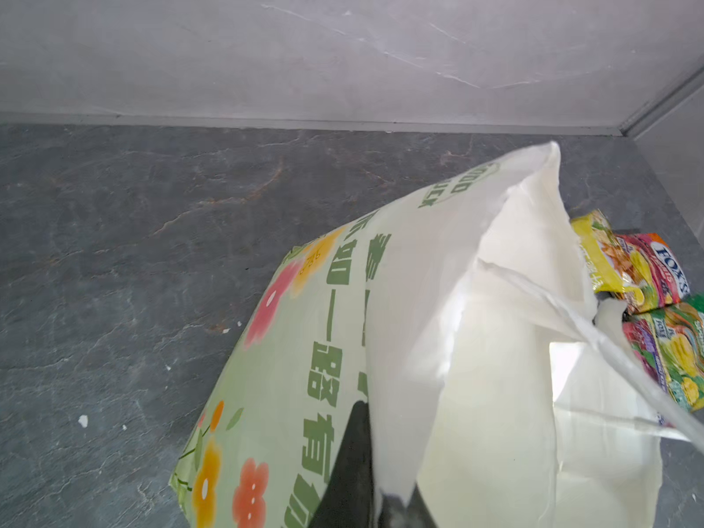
Work out which of the spot at (183, 379) and the spot at (258, 153) is closer to the camera. Answer: spot at (183, 379)
How far is the spot at (103, 287) from where the picture was taken? Report lengths in cm. Answer: 33.2
Tell me which of the spot at (356, 170) and the spot at (579, 90) sits nearer to the lens. Answer: spot at (356, 170)
Need depth of the spot at (145, 132) from the camera. Report lengths in cm. Answer: 40.5
The spot at (666, 247) is how far from the camera? Report lengths in cm. Answer: 46.1
In three-dimensional space, how far apart are the spot at (579, 90) and the spot at (258, 153)? Report lengths in cm. Answer: 58.8
